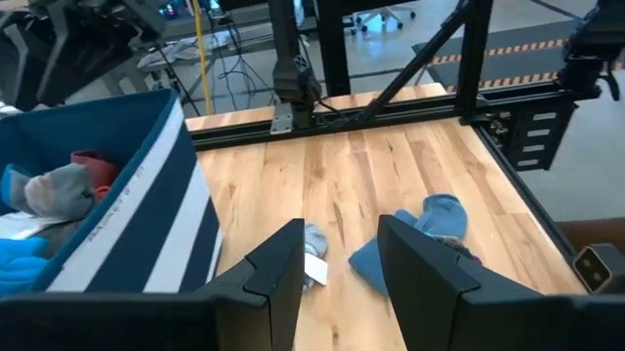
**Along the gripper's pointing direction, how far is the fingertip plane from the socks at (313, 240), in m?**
0.327 meters.

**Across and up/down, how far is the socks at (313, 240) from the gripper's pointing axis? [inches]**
Left 0.5 inches and down 7.8 inches.

